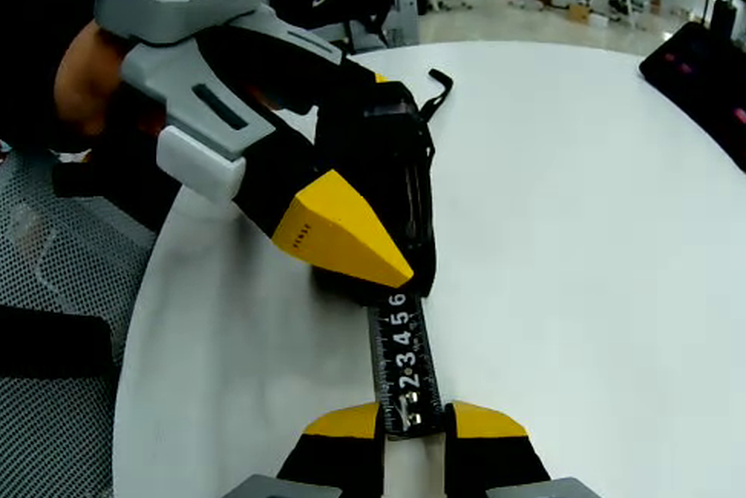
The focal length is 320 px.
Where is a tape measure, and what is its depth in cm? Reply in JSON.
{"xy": [406, 388], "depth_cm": 11.4}
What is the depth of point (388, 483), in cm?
10.8
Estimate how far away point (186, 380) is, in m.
0.138
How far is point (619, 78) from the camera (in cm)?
31.4
